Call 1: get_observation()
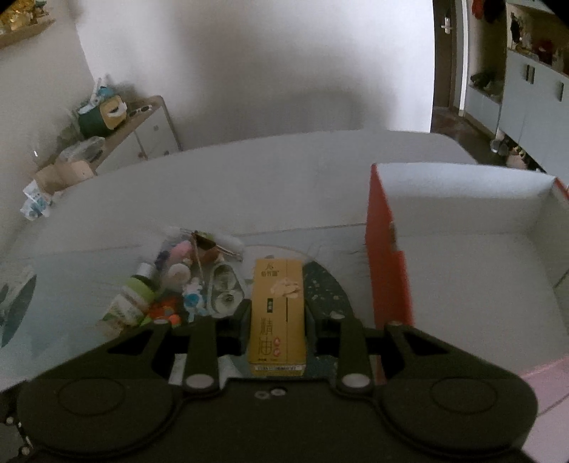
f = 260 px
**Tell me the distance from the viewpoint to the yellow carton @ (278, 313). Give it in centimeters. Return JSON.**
{"result_cm": 12.4}

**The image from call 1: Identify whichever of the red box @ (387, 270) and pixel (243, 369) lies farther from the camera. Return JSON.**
{"result": "pixel (243, 369)"}

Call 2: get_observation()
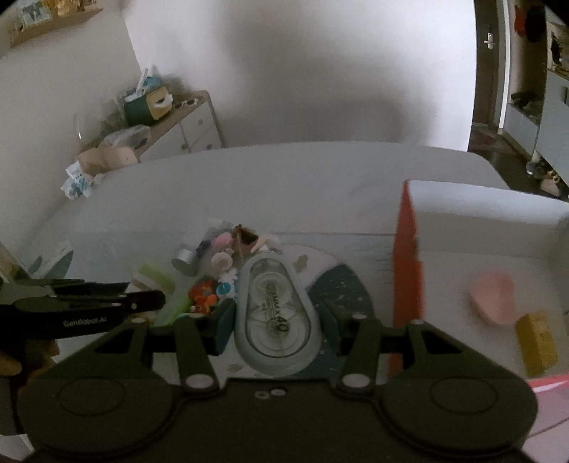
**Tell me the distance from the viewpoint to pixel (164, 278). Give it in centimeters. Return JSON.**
{"result_cm": 25.1}

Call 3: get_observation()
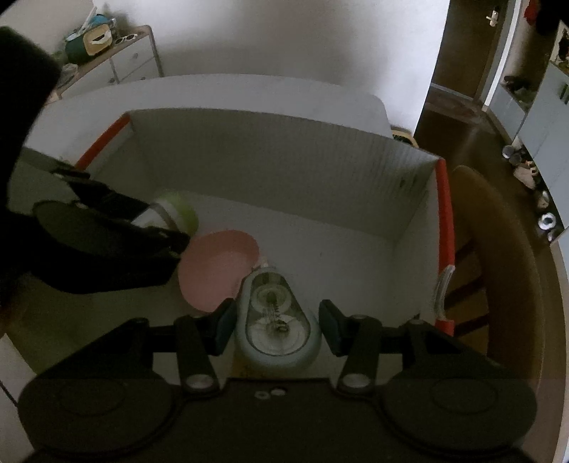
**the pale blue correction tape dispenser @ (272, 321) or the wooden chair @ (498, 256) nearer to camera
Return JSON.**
{"result": "pale blue correction tape dispenser"}

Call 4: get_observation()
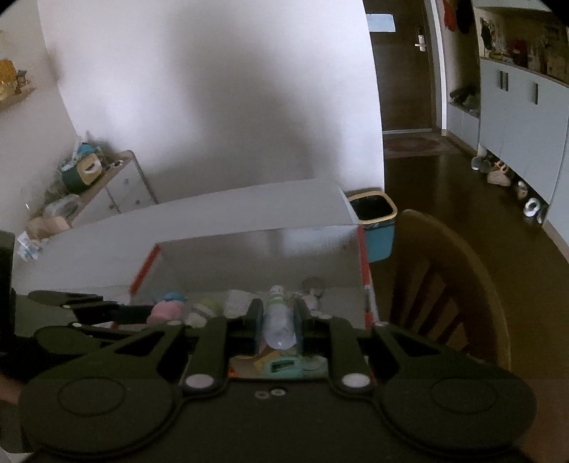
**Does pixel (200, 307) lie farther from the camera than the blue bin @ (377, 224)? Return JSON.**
{"result": false}

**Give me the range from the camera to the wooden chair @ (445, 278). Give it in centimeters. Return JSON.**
{"result_cm": 33.8}

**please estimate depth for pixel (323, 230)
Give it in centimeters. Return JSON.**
{"result_cm": 28.3}

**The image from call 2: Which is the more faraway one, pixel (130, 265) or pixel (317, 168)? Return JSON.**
{"result": "pixel (317, 168)"}

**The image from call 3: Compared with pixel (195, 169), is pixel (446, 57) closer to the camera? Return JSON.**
{"result": false}

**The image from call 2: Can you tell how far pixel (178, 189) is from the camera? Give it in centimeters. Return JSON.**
{"result_cm": 53.4}

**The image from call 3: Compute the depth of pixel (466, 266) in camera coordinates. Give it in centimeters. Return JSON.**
{"result_cm": 28.8}

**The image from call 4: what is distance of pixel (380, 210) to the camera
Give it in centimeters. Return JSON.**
{"result_cm": 122.2}

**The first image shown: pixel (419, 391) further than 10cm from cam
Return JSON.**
{"result": false}

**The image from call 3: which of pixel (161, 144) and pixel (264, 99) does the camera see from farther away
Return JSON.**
{"result": "pixel (264, 99)"}

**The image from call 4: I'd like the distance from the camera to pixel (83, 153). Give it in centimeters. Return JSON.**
{"result_cm": 101.4}

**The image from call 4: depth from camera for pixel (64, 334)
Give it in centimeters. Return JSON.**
{"result_cm": 11.8}

